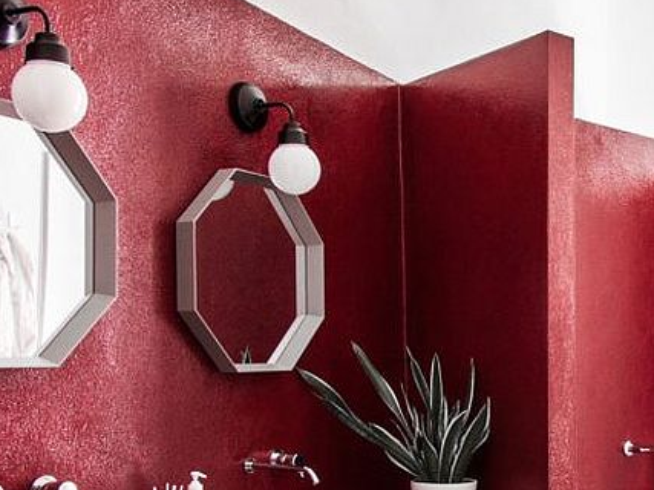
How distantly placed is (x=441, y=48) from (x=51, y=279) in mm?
1675

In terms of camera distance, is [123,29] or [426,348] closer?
[123,29]

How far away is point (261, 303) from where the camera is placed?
2828mm

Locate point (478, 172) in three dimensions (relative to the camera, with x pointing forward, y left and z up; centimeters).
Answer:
(302, -45, 22)

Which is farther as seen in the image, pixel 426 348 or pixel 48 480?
pixel 426 348

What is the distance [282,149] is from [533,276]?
2.46 ft

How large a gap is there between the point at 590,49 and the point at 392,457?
6.64 feet

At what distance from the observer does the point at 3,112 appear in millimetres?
2292

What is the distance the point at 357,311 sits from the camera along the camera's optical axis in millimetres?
3105

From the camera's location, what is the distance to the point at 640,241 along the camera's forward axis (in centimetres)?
383

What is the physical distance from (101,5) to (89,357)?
2.61ft

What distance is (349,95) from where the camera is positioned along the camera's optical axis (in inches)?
125

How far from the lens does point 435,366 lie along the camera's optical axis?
2900 mm

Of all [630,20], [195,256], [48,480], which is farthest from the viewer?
[630,20]

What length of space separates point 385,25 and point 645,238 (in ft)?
4.41

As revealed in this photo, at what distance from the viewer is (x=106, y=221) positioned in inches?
96.5

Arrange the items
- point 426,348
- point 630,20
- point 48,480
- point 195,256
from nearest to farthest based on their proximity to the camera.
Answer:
point 48,480 < point 195,256 < point 426,348 < point 630,20

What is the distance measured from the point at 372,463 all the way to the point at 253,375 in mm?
553

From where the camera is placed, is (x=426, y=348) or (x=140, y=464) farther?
(x=426, y=348)

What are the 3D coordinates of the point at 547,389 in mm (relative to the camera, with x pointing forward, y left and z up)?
(2699, -603, -395)

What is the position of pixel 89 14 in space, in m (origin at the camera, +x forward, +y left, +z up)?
(2.50, 0.50, 0.50)

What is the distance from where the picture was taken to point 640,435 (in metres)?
3.75

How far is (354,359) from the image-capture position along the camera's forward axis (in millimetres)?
3087
